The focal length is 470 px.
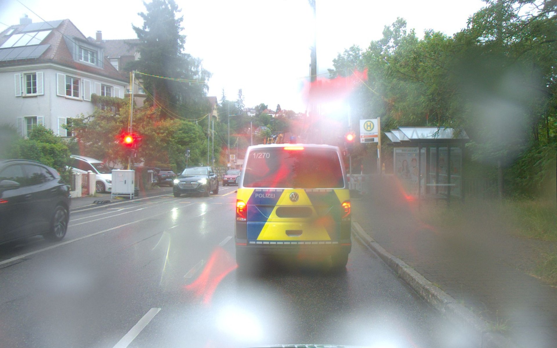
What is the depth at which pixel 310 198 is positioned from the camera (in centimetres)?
700

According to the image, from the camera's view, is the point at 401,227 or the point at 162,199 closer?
the point at 401,227

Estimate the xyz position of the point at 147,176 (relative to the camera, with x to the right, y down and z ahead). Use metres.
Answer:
(-8.96, 0.32, 30.95)

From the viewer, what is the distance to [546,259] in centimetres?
605

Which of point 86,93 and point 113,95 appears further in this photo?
point 113,95

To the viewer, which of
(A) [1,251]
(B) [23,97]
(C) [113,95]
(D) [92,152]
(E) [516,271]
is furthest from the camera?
(C) [113,95]

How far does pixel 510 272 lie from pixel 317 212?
2.80 metres

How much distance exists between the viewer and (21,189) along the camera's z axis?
27.3 feet

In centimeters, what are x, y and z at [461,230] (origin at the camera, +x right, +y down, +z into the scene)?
(429, 137, 1128)

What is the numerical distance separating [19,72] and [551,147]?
34.5m

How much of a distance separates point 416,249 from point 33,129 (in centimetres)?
3316

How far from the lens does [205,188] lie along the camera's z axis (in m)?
26.0

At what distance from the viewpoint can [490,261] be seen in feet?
24.3

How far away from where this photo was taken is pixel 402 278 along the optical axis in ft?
22.6

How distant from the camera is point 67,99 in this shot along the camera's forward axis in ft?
115

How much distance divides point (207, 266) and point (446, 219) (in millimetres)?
7268

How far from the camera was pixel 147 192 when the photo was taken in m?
28.8

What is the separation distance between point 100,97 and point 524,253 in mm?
35397

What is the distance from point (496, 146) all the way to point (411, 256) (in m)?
11.9

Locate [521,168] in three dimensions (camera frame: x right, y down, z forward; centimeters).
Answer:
(898, -11, 1762)

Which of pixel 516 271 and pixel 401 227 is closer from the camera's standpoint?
pixel 516 271

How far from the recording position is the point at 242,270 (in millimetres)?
6837

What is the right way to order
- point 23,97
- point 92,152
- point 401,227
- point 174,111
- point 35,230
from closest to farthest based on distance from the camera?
point 35,230, point 401,227, point 92,152, point 23,97, point 174,111
